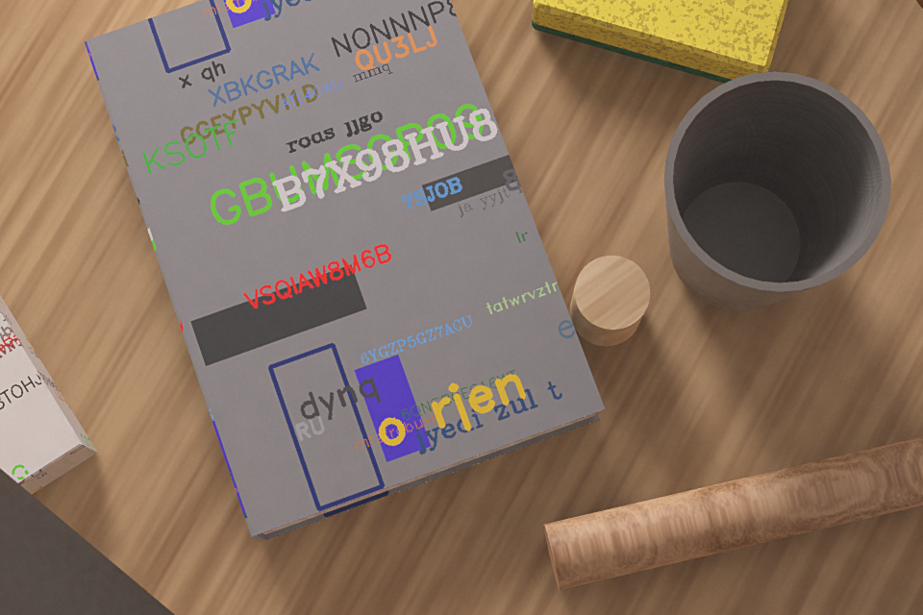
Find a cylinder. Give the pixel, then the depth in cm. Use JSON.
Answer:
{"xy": [609, 300], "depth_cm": 68.1}

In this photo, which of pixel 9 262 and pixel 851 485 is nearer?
pixel 851 485

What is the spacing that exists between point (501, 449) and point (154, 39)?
0.677 feet

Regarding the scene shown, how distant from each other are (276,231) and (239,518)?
0.111m

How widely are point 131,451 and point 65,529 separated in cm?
17.1

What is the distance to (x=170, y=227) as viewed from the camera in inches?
27.36

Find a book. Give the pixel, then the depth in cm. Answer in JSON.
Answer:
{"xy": [341, 246], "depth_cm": 69.3}

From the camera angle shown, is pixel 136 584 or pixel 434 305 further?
pixel 434 305

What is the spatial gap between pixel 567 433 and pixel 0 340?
218mm

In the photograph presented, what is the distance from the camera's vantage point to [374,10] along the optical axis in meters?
0.710

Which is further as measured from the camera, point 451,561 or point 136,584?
point 451,561

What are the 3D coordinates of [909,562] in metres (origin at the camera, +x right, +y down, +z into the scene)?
(0.170, 0.097, 0.701)

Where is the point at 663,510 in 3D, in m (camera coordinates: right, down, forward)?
(0.075, 0.075, 0.682)

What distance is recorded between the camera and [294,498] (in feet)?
2.218

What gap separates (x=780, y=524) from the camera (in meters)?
0.681

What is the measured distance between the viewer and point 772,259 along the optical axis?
0.718 metres

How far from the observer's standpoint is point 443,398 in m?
0.682

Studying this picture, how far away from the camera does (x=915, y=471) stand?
68.2 centimetres

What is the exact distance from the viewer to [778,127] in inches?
26.37
